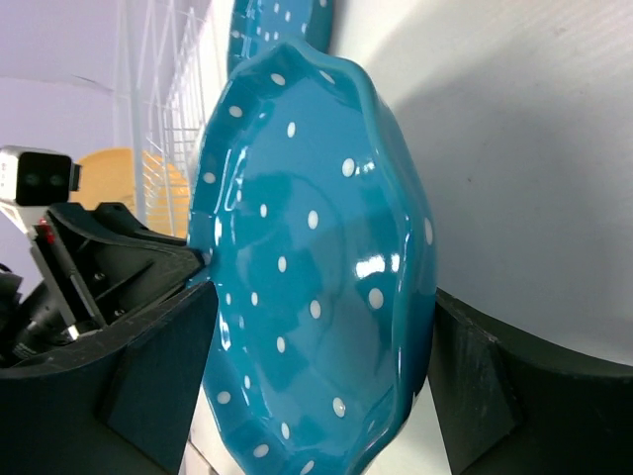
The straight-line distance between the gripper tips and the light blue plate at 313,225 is 4.1 centimetres.
